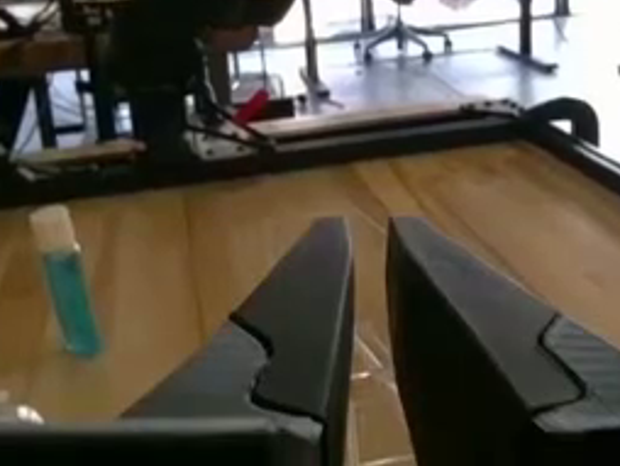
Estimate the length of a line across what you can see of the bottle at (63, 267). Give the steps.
Physical size ≈ 9.4 cm
Edges: (47, 209), (88, 357)
Size in the image = sqrt((88 - 47)^2 + (357 - 209)^2) = 154 px
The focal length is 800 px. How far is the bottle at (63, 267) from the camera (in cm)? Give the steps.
Depth = focal length * physical size / size in the image = 800 * 9.4 / 154 = 48.8 cm
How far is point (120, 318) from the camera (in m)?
0.522
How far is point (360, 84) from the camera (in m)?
4.017
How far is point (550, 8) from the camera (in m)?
4.685
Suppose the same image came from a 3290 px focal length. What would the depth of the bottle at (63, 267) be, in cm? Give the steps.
Depth = focal length * physical size / size in the image = 3290 * 9.4 / 154 = 200.8 cm
